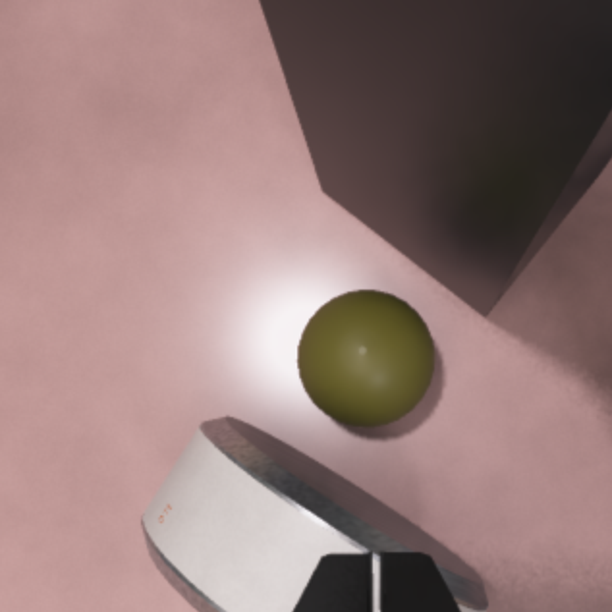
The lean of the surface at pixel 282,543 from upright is 81 deg.
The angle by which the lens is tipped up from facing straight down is 12 deg.
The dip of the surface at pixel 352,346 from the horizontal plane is 9 deg.
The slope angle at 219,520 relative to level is 30 deg.
